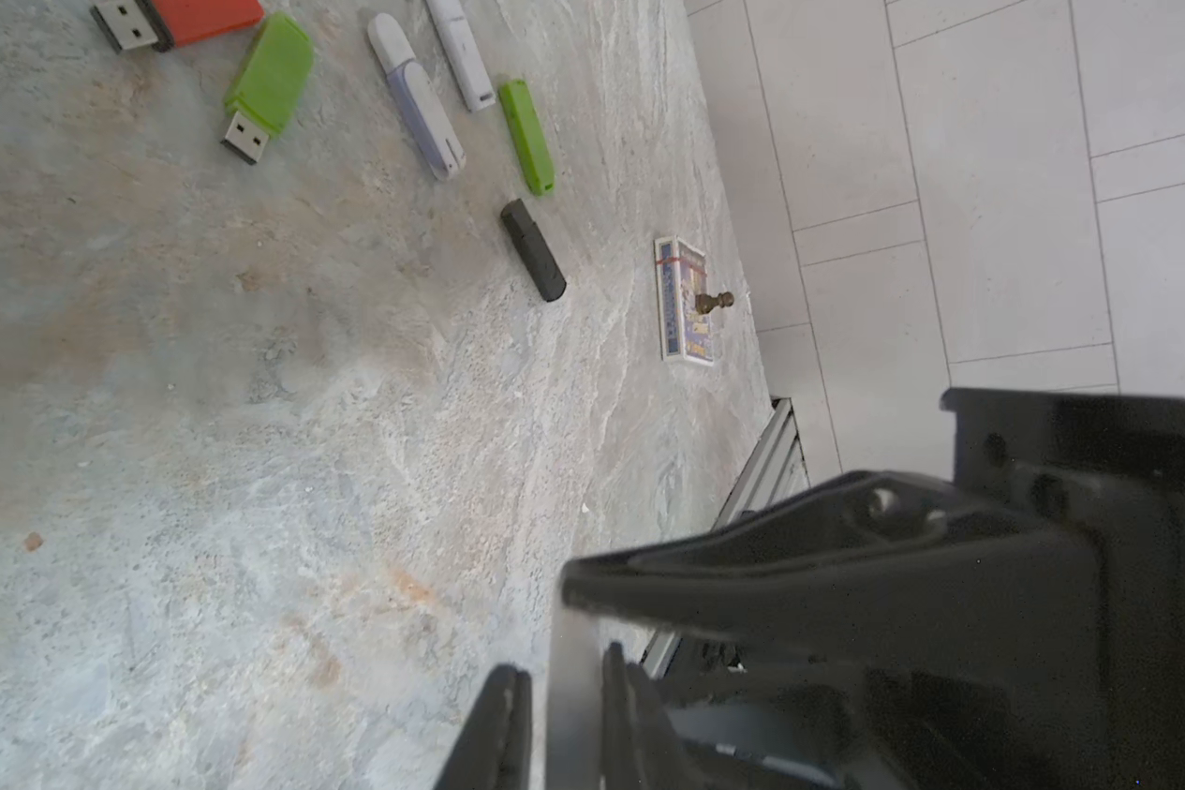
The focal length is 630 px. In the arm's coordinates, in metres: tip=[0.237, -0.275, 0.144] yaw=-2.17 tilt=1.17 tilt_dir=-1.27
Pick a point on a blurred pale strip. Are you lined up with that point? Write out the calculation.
Blurred pale strip: pixel (570, 721)
Spot straight below the gripper: (164, 635)
Error right in the image: about -0.012 m, after correcting for the viewing angle (in raw pixels, the point is right of the landing spot)
Error up in the image: about -0.001 m
Image right, in the arm's axes = (cos(yaw), sin(yaw)) = (cos(-2.17), sin(-2.17)) = (-0.564, -0.826)
Image up, in the arm's axes = (-sin(yaw), cos(yaw)) = (0.826, -0.564)
Move = error right * image right + error up * image up = -0.012 * (-0.564, -0.826) + (-0.001) * (0.826, -0.564) = (0.006, 0.010) m
New position = tip + move = (0.237, -0.275) + (0.006, 0.010) = (0.243, -0.265) m
Distance to move = sqrt(0.006^2 + 0.010^2) = 0.012 m
Lined up (within 0.02 m)? 0.012 < 0.02, so yes
